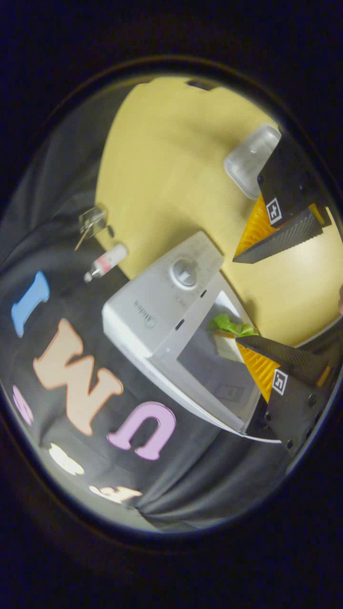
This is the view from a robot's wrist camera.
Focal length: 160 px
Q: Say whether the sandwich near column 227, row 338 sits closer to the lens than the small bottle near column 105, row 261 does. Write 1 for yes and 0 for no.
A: 1
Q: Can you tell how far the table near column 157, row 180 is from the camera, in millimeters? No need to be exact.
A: In this image, the depth of the table near column 157, row 180 is roughly 267 mm.
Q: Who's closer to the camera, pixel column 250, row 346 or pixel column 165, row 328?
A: Looking at pixel column 250, row 346 and pixel column 165, row 328, the camera sits closer to pixel column 250, row 346.
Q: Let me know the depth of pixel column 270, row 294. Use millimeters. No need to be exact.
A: Pixel column 270, row 294 appears at a camera distance of 269 mm.
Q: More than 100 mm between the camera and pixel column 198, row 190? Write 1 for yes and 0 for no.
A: 1
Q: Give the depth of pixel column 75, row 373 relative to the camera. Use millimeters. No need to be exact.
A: The range from the camera to pixel column 75, row 373 is 373 mm.
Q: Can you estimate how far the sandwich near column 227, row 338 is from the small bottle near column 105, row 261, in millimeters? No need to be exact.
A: The small bottle near column 105, row 261 and the sandwich near column 227, row 338 are 447 mm apart.
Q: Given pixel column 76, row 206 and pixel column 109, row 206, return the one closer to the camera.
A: Of pixel column 76, row 206 and pixel column 109, row 206, the shallower in depth is pixel column 109, row 206.
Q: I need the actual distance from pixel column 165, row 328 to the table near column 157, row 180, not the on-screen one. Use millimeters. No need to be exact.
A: The estimated distance from the table near column 157, row 180 to pixel column 165, row 328 is 329 mm.
